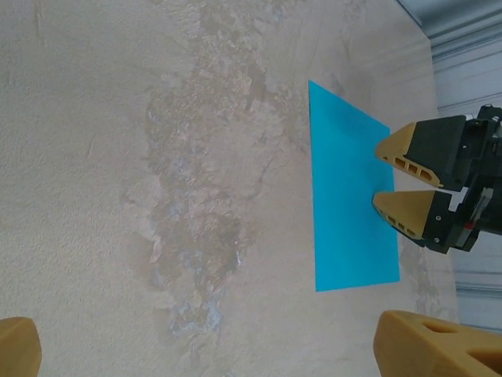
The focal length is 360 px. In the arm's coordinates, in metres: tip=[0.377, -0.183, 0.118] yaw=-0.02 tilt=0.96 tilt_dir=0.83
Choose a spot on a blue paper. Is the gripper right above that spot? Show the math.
Blue paper: at (356, 243)
Spot straight below the gripper: (52, 302)
Offset right in the image ≈ 0.308 m
Offset up in the image ≈ 0.044 m
Image right, in the arm's axes = (cos(yaw), sin(yaw)) = (cos(-0.02), sin(-0.02)) = (1.000, -0.020)
Image up, in the arm's axes = (-sin(yaw), cos(yaw)) = (0.020, 1.000)
Move = offset right × image right + offset up × image up = 0.308 × (1.000, -0.020) + 0.044 × (0.020, 1.000) = (0.309, 0.038) m
Goal = tip + move = (0.377, -0.183) + (0.309, 0.038) = (0.686, -0.145) m
Distance to move = √(0.309² + 0.038²) = 0.311 m
Lined up (within 0.02 m)? 0.311 ≥ 0.02, so no
